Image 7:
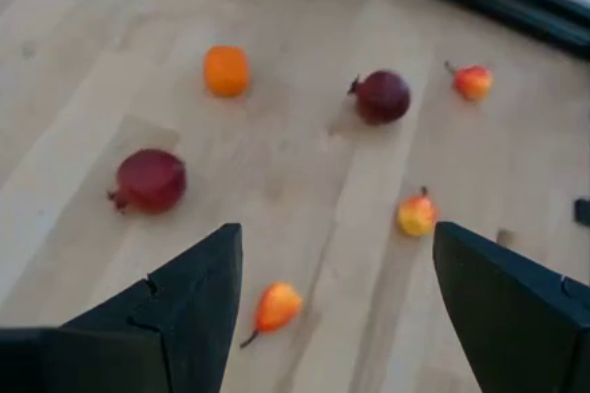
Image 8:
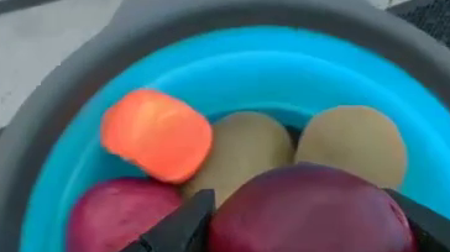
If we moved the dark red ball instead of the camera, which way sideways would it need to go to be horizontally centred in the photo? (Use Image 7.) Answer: right
